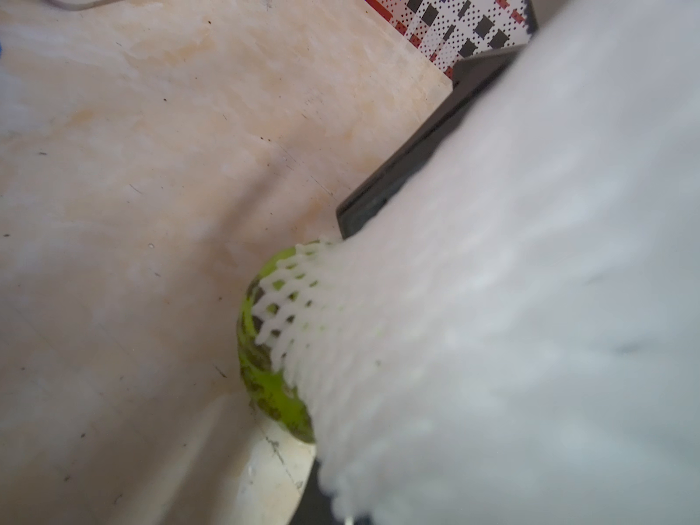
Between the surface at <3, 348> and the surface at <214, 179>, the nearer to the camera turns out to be the surface at <3, 348>.
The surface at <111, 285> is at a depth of 0.129 metres.
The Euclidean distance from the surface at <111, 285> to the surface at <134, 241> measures 0.022 metres.
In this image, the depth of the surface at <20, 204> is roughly 0.126 metres.
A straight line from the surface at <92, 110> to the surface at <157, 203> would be 0.063 metres long.
